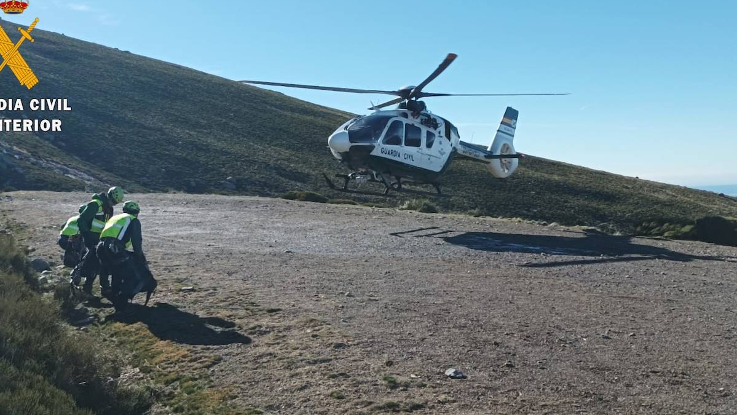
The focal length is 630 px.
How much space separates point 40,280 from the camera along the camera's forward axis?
11.3 m

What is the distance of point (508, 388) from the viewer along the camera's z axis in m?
6.22

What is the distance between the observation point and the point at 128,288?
372 inches

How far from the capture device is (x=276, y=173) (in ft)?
158

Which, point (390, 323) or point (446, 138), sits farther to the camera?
point (446, 138)

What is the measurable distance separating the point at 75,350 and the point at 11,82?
57.7m

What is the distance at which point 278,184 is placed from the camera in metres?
45.0

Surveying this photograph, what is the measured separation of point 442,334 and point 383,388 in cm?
191

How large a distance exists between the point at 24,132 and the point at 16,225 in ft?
103

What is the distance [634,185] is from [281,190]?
37117mm

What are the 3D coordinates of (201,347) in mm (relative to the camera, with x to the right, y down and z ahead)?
(-2043, 1718, 7706)

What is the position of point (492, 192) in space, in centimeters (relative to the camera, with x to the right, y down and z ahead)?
(981, -122, 5046)

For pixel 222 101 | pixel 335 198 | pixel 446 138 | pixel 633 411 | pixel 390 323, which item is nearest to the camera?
pixel 633 411

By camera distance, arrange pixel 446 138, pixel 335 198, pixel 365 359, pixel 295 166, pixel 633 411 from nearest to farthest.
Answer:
pixel 633 411 → pixel 365 359 → pixel 446 138 → pixel 335 198 → pixel 295 166

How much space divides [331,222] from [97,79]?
54534 mm

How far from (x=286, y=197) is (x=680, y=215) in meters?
30.9

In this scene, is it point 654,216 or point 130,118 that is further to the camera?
point 130,118

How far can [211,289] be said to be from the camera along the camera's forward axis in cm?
1076

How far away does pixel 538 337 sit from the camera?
792cm

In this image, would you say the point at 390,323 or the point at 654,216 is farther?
the point at 654,216

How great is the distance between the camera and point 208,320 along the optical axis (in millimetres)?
8906

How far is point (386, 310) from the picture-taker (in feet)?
30.4

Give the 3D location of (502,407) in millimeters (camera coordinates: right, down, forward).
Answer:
(1206, 1806, 5754)
